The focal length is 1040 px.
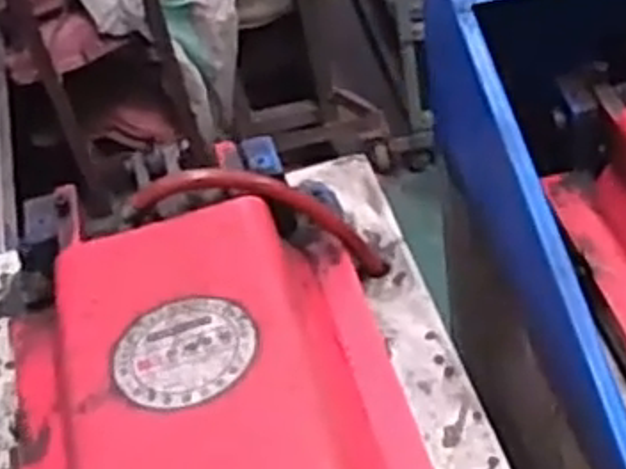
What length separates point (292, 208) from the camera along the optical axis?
905 mm

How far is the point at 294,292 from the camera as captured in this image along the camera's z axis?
2.647 ft

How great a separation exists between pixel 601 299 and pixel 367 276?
0.22 metres

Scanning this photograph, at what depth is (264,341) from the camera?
71.8 centimetres

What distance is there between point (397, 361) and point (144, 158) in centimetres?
28.1

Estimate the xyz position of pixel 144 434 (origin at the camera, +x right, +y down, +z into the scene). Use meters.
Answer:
(-0.105, 0.127, 0.679)

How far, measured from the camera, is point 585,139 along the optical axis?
0.89 meters

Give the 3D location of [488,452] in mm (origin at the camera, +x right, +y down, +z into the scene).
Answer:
(133, 165, 778)

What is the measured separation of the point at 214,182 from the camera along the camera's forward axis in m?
0.88

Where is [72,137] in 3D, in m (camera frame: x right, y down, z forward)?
(-0.399, -0.163, 1.808)

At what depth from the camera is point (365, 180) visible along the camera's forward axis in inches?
40.20

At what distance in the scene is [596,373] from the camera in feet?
2.29

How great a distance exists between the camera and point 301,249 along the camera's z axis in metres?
0.89

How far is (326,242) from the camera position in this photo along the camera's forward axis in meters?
0.91
